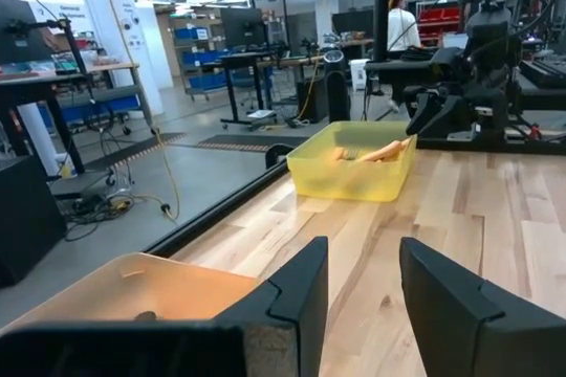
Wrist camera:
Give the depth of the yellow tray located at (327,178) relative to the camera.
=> 53.1 centimeters
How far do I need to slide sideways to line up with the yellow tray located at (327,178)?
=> Left by 2.2 centimeters
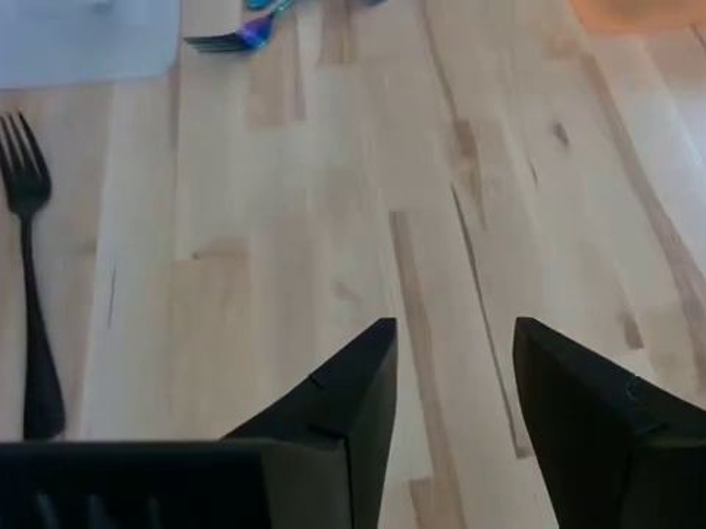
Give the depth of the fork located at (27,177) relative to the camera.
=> 30.2 centimeters
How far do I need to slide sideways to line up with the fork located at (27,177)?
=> Left by 26.3 centimeters
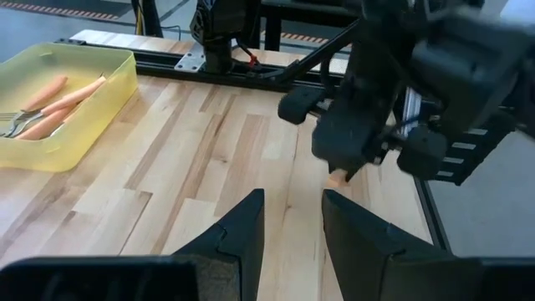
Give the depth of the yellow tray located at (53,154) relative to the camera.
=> 34.7 centimeters
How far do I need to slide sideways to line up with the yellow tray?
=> Left by 29.2 centimeters
